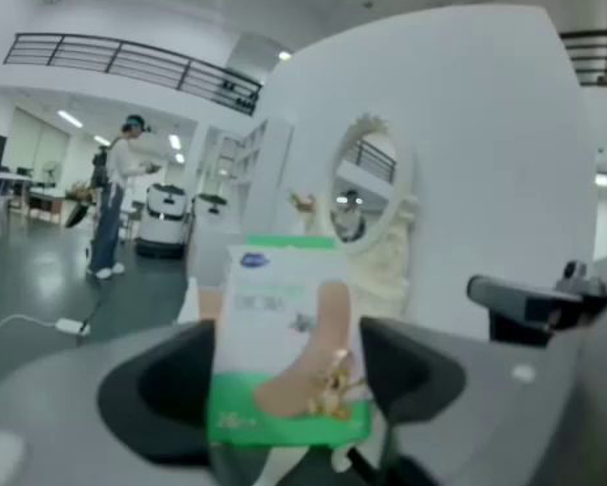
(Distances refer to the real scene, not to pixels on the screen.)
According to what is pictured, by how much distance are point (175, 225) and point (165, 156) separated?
2.95 meters

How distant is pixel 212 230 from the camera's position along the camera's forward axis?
1517 mm

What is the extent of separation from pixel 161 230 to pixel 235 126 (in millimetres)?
2263

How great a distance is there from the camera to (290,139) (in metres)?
1.68

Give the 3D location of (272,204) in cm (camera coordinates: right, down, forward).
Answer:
(-28.0, -34.6, 172.9)

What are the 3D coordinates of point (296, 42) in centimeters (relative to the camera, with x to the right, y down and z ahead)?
(-4.4, -428.3, 301.6)

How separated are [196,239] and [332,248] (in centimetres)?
167.3

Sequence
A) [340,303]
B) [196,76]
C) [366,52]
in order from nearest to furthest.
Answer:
1. [340,303]
2. [366,52]
3. [196,76]

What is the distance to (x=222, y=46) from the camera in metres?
2.66

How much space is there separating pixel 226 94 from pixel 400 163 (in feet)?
13.12

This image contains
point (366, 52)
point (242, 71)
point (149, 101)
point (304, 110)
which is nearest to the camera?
point (366, 52)

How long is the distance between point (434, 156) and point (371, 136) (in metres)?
0.35

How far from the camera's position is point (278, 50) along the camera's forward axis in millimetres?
3350

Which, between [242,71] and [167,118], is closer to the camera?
[167,118]

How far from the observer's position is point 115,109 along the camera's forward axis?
7.308 feet

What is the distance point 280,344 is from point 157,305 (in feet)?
5.97

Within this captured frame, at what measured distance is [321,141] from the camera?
1.27 meters

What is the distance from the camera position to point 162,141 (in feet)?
12.35

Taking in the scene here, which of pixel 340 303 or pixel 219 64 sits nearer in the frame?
pixel 340 303

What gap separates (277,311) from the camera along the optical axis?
90 mm

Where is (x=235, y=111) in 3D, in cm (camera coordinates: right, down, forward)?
(-122.9, -242.2, 304.0)

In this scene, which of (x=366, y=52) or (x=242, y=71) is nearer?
(x=366, y=52)

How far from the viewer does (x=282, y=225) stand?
1541 millimetres
